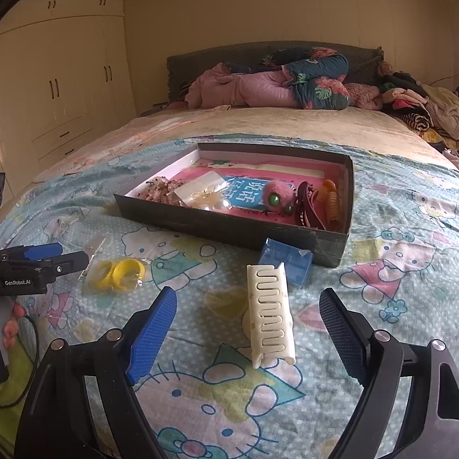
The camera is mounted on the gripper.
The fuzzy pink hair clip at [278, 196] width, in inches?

1.6 in.

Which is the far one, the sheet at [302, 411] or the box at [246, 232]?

The box.

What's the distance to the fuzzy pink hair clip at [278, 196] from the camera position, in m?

0.245 m.

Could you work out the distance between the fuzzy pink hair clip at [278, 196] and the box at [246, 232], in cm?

6.7 cm.

